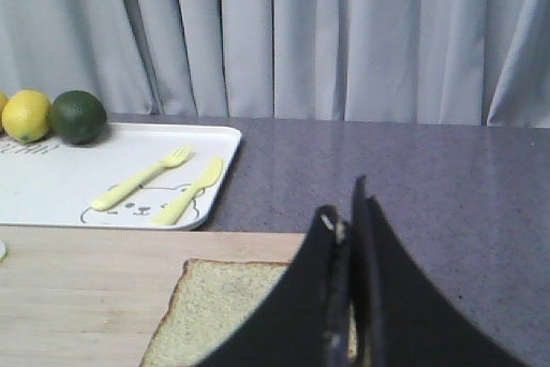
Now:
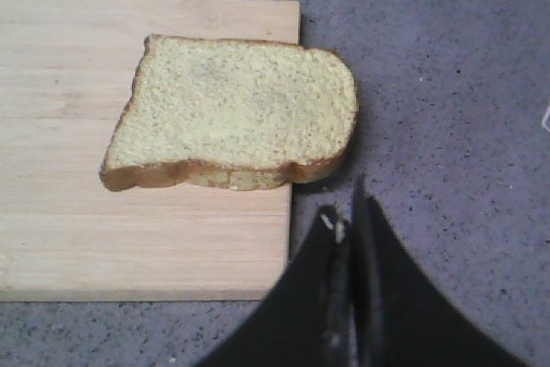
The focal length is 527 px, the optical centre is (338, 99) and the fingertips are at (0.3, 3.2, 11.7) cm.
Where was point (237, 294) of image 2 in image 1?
out of view
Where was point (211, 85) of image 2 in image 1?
[238, 300]
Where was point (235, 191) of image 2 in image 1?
out of view
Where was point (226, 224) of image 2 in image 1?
out of view
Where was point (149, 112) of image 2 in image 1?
[183, 323]
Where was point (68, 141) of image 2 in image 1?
[106, 352]
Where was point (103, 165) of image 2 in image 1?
out of view
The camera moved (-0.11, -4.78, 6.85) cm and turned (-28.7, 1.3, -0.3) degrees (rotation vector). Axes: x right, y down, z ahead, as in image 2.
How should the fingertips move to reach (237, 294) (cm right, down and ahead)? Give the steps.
Match in image 1: out of view, so can't triangulate
Depth by eye: about 26.8 cm
Right of the camera = (x - centre x) * depth / focal length = (237 - 338) * 26.8 / 527 = -5.1 cm
Down from the camera = (y - centre y) * depth / focal length = (294 - 99) * 26.8 / 527 = 9.9 cm
From the fingertips = (right, down, depth) - fingertips = (-5.1, 9.9, 26.8) - (0.3, 3.2, 11.7) = (-5.4, 6.7, 15.1) cm
Would the fingertips close on that exact spot? no
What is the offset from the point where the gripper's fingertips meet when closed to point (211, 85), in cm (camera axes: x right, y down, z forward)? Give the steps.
Match in image 1: (238, 300)
Lens distortion: small
With the camera's turn undone = (238, 300) rotated by (28.7, -1.3, 0.3) degrees = (231, 26)
Parallax in y = 26 - 85 = -59 px
Pixels from centre = 26 - 99 = -73 px
Depth = (focal length * move down - pixels from centre * move ahead) / parallax = (527 * (-4.78) - (-73) * 6.85) / (-59) = (-2519.06 - (-500.05)) / (-59) = -2019.01 / (-59) = 34.2 cm
Right of the camera = (x - centre x) * depth / focal length = (211 - 338) * 34.2 / 527 = -8.2 cm
Down from the camera = (y - centre y) * depth / focal length = (85 - 99) * 34.2 / 527 = -0.9 cm
From the fingertips = (right, down, depth) - fingertips = (-8.2, -0.9, 34.2) - (0.3, 3.2, 11.7) = (-8.5, -4.1, 22.5) cm
Would the fingertips close on that exact spot? no
